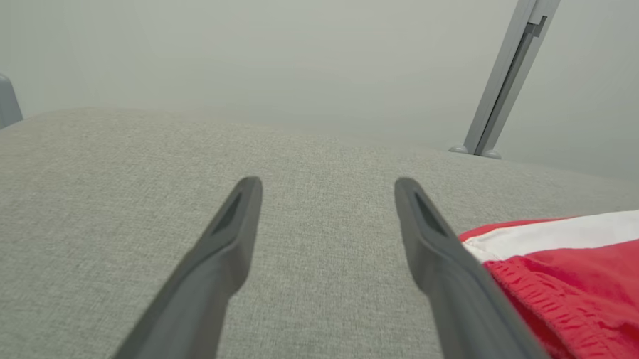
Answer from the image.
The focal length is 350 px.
How much more distant than pixel (455,257) is pixel (352,130), in cm? 63.6 cm.
What's the length of the vector from pixel (255,119) to pixel (336,99), in cm? 17.5 cm.
I'm wondering how far pixel (469,302) is from pixel (1,6). I need it in cm. 96.0 cm.
